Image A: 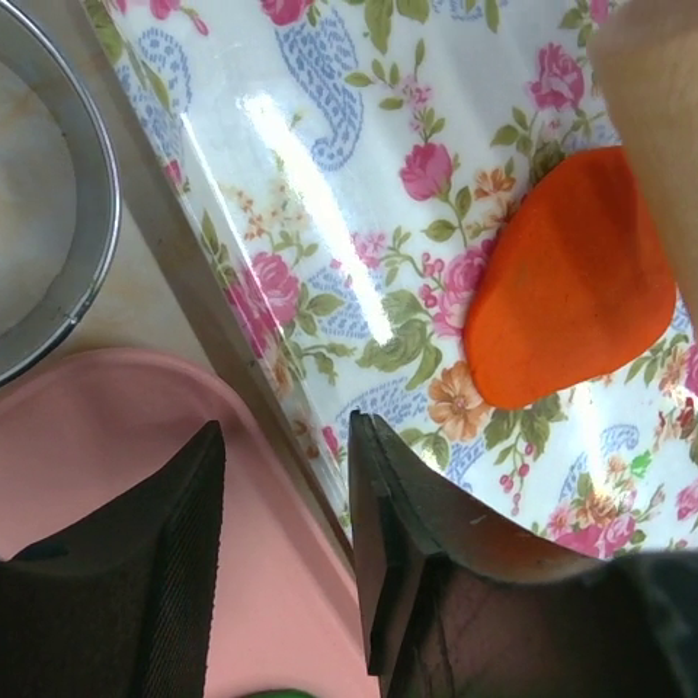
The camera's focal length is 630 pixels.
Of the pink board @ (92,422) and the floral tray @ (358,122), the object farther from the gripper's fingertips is the floral tray.
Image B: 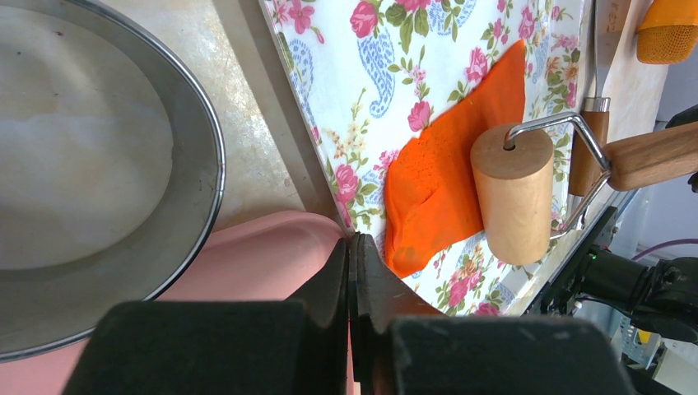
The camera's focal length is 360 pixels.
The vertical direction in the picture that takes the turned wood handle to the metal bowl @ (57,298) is down.
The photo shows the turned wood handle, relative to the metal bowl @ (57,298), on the right.
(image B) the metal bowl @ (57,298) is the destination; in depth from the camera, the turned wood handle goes closer
